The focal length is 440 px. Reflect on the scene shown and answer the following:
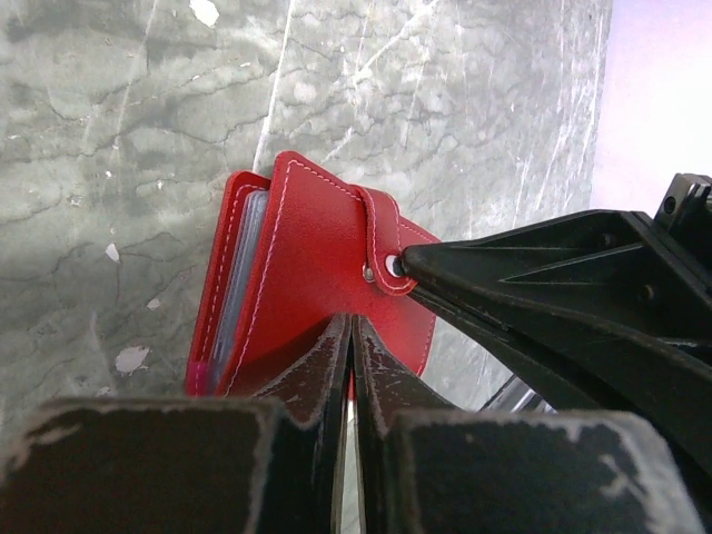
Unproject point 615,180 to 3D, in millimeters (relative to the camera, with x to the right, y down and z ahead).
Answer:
(306, -104, 506)

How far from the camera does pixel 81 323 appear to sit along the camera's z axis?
10.4 cm

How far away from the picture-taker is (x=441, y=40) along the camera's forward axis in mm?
206

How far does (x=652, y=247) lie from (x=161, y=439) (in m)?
0.149

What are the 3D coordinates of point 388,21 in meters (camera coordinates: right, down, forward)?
(0.014, -0.100, 0.174)

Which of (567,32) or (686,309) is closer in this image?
(686,309)

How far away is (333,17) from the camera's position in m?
0.151

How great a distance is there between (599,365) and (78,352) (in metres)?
0.135

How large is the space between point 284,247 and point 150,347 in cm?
4.6

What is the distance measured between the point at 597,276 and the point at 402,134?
0.099 m

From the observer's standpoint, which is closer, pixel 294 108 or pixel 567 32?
pixel 294 108

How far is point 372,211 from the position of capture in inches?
6.07

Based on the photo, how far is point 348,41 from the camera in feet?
0.521

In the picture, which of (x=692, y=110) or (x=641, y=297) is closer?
(x=641, y=297)

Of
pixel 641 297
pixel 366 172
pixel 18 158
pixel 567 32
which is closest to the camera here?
pixel 18 158

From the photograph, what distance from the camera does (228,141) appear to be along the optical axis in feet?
0.417

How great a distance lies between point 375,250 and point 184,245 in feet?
0.211

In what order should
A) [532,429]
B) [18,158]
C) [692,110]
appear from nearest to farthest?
[532,429], [18,158], [692,110]

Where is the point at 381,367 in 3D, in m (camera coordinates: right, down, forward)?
(0.006, 0.021, 0.095)

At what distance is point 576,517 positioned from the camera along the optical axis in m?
0.030

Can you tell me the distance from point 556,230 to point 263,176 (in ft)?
0.349

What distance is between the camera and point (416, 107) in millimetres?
199

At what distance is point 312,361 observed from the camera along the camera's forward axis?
0.332 feet
